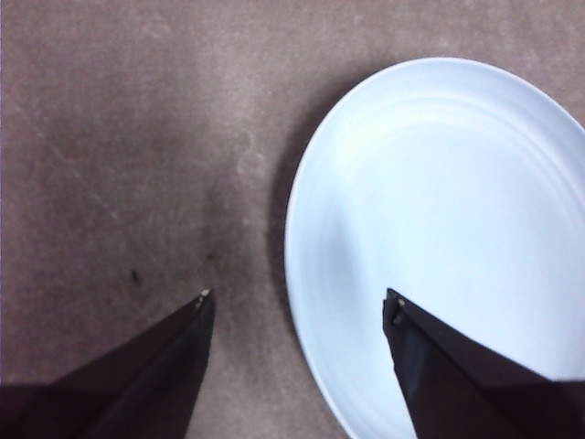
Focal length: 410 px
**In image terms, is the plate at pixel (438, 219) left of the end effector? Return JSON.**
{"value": false}

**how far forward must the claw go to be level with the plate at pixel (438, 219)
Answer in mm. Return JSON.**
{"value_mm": 88}

